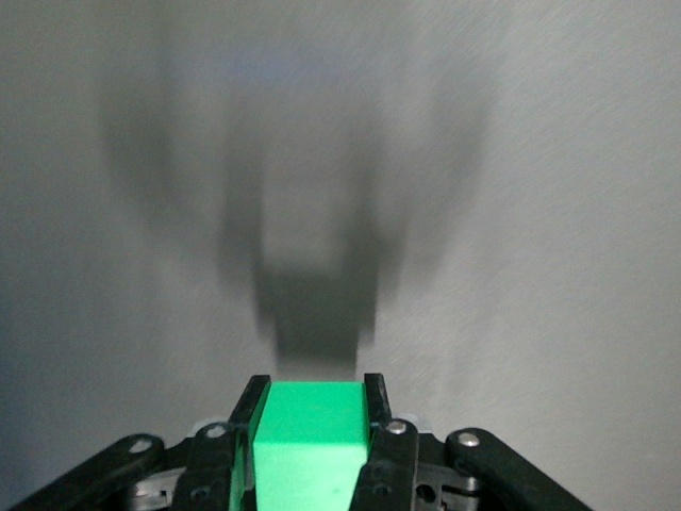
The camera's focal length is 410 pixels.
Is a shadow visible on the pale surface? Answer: Yes, a shadow is visible on the pale surface.
If you stretched a string from the green cube seen at x=309, y=435 straight to the point at x=85, y=243, how long would it be in centimetres? Answer: 12.7
I'd like the distance from the camera to the point at x=517, y=223. I need it in centimetres. Answer: 15.6
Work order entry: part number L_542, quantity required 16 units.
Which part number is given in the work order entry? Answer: The part number given is L_542.
Estimate the camera's range to the green cube seen at x=309, y=435. I need it in centimetres. Answer: 12.0
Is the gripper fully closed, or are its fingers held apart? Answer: The gripper is not fully closed, as its fingers are held apart around an object.
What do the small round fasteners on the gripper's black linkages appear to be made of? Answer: Silver-coloured metal
Camera distance of the point at x=134, y=72 in centimetres? Answer: 14.9
